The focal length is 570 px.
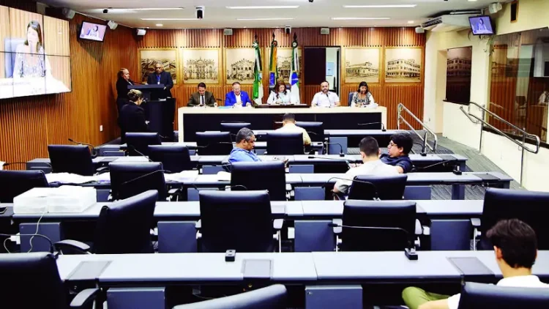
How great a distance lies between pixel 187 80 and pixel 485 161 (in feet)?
28.4

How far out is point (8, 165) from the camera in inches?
348

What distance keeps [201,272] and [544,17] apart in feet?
26.2

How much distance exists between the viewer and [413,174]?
585 cm

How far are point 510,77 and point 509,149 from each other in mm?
1301

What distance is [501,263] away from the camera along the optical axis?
8.45ft

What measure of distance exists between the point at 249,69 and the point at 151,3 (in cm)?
614

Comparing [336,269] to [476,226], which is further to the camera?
[476,226]

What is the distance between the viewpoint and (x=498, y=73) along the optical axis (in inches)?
428

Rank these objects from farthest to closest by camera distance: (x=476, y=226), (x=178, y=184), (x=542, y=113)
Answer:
(x=542, y=113)
(x=178, y=184)
(x=476, y=226)

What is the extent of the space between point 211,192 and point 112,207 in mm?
656

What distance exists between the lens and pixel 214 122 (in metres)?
11.9

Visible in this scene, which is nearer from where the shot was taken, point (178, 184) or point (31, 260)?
point (31, 260)

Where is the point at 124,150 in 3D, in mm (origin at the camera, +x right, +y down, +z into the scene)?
(-2188, -59, 8344)

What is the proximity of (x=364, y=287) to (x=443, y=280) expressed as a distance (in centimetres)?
55

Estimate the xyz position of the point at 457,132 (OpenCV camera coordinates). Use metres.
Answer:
(4.18, -0.49, 13.12)

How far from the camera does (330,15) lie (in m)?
12.7

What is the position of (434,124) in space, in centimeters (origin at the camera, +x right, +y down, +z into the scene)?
(420, -78, 1506)

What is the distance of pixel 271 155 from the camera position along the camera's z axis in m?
7.21

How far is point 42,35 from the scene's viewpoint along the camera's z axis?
970cm

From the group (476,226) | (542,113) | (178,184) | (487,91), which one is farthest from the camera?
(487,91)

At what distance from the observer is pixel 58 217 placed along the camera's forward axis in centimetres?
412

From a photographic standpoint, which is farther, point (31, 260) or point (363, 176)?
point (363, 176)
